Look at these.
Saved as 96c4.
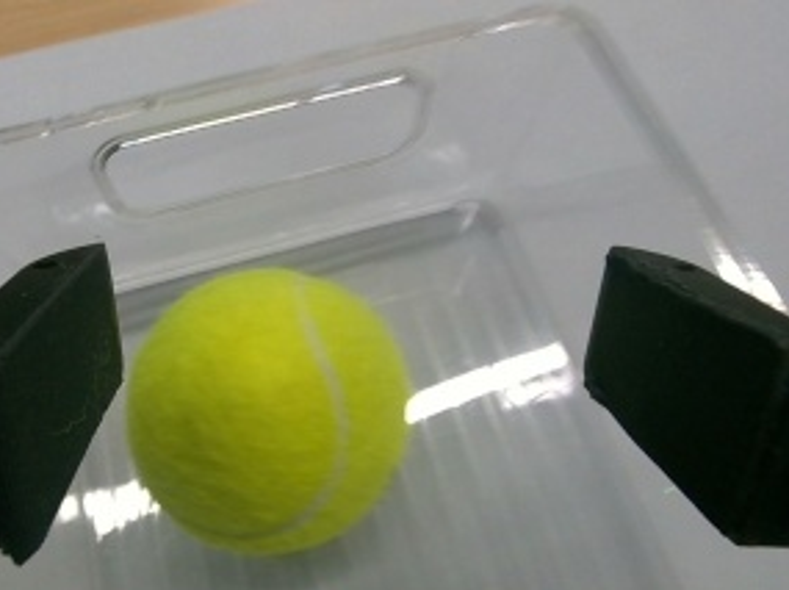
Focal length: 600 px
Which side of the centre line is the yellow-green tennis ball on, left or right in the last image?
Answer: left
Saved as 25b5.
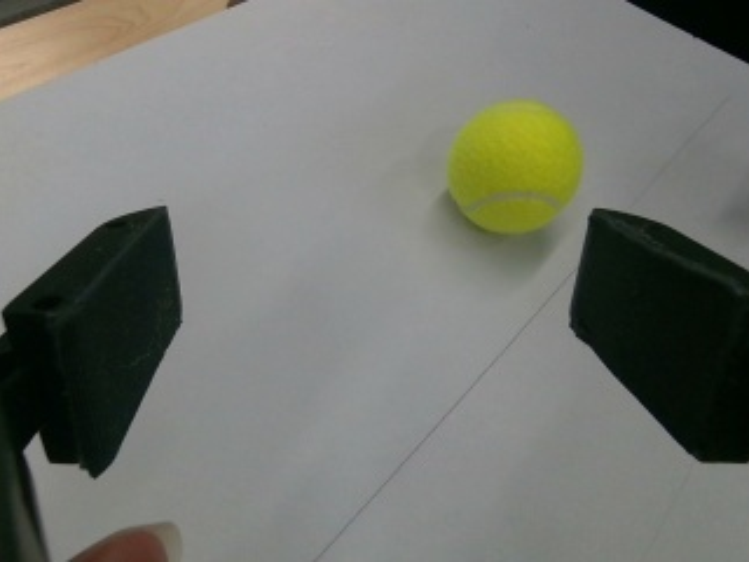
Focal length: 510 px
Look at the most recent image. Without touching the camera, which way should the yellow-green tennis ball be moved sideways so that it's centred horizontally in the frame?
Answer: left
